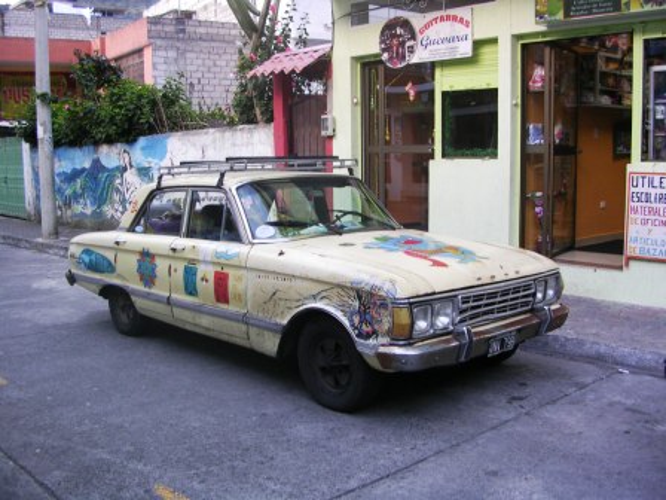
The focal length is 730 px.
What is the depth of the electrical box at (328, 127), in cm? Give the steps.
Opposite edges: (326, 113), (326, 137)
True span: about 32.1 cm
Apparent span = 137 - 113 = 24 px
Distance = focal length * true span / apparent span = 730 * 32.1 / 24 = 976.4 cm
